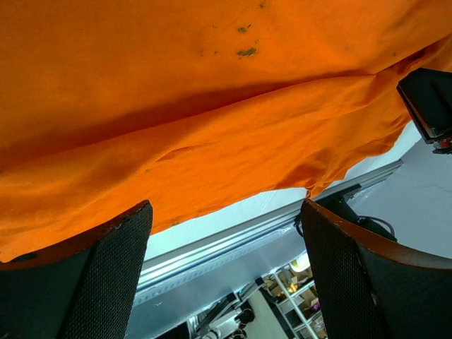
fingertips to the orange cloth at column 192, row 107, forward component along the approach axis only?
Approximately 60 mm.
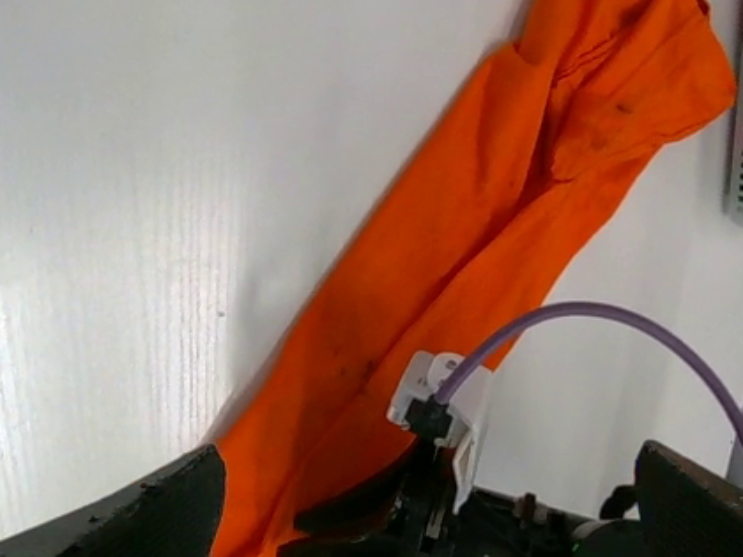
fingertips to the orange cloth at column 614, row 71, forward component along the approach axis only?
Approximately 374 mm.
